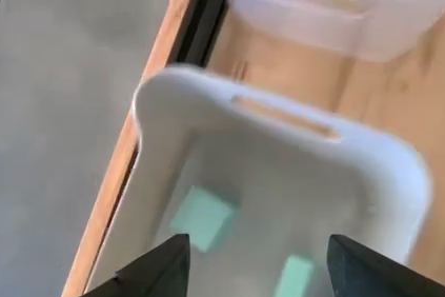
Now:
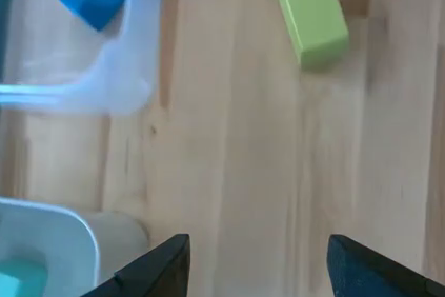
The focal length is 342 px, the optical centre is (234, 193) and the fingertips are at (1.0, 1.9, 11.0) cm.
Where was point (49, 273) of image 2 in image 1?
[242, 211]
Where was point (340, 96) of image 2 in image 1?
out of view
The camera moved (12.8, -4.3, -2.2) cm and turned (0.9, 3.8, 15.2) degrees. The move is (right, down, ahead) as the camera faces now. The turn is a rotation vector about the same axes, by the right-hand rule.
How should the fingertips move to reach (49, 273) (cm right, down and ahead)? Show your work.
Same point in image 1: (242, 211)
Lens distortion: small
Corrected for the turn = (242, 211) rotated by (-0.9, -3.8, -15.2) degrees = (225, 217)
Disparity in x = 225 − 49 = 176 px
Pixels from centre = 225 − 234 = -9 px
Depth = (focal length × move right − pixels from centre × move ahead) ÷ disparity = (342 × 12.8 − (-9) × (-2.2)) ÷ 176 = (4377.6 − 19.8) ÷ 176 = 4357.8 ÷ 176 = 24.8 cm
Right of the camera = (x − centre x) × depth ÷ focal length = (49 − 234) × 24.8 ÷ 342 = -13.4 cm
Down from the camera = (y − centre y) × depth ÷ focal length = (273 − 193) × 24.8 ÷ 342 = 5.8 cm
Offset = (right, down, depth) − fingertips = (-13.4, 5.8, 24.8) − (1.0, 1.9, 11.0) = (-14.4, 3.9, 13.8) cm
Would the fingertips close on that exact spot? no
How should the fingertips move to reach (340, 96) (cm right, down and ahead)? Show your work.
Same point in image 1: out of view, so can't triangulate
Depth ≈ 21.9 cm
Right of the camera = (x − centre x) × depth ÷ focal length = (340 − 234) × 21.9 ÷ 342 = 6.8 cm
Down from the camera = (y − centre y) × depth ÷ focal length = (96 − 193) × 21.9 ÷ 342 = -6.2 cm
Offset = (right, down, depth) − fingertips = (6.8, -6.2, 21.9) − (1.0, 1.9, 11.0) = (5.8, -8.1, 10.9) cm
Would the fingertips close on that exact spot? no
